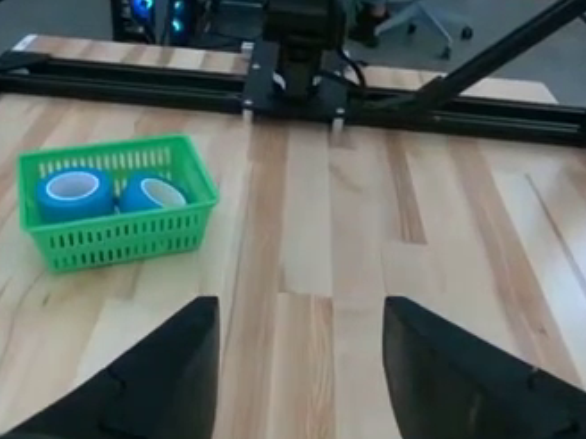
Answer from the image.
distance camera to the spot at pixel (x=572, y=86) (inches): 113.6
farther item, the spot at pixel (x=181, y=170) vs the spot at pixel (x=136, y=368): spot at pixel (x=181, y=170)
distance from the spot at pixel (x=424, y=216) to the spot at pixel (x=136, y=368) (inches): 20.3
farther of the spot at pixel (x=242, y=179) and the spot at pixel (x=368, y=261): spot at pixel (x=242, y=179)
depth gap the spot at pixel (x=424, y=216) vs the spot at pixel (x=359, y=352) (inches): 5.6
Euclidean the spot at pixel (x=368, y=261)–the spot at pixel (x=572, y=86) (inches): 109.7
